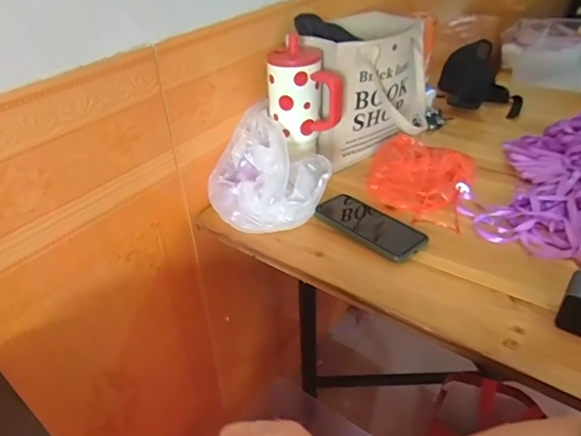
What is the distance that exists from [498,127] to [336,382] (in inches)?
28.43

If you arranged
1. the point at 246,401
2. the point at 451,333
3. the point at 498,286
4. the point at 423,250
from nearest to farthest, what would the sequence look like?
the point at 451,333
the point at 498,286
the point at 423,250
the point at 246,401

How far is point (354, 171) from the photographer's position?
82.8cm

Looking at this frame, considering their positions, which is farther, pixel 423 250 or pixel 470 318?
pixel 423 250

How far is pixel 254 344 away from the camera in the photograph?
105.5 cm

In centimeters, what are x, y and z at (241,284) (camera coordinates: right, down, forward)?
(-10.6, 14.4, 95.6)

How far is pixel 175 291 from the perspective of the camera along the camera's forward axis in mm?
754

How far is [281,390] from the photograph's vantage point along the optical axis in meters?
1.131

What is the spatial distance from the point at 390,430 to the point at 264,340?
1.611 ft

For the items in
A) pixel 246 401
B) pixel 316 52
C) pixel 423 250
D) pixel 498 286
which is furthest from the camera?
pixel 246 401

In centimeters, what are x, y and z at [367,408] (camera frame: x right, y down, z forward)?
(21.4, 53.5, 126.8)

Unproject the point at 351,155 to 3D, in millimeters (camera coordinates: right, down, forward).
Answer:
(114, -117, 849)

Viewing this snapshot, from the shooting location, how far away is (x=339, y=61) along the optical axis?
732mm

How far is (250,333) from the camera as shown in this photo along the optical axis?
3.399ft

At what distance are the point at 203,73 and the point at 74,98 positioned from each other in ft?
0.944

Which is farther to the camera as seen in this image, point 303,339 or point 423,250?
point 303,339

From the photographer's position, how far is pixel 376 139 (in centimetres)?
85.5

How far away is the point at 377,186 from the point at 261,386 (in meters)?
0.630

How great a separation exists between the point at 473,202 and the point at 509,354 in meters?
0.289

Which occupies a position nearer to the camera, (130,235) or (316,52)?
(130,235)

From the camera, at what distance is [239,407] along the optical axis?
1076mm

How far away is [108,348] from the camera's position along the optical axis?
678 mm

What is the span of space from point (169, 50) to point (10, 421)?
1.597 feet
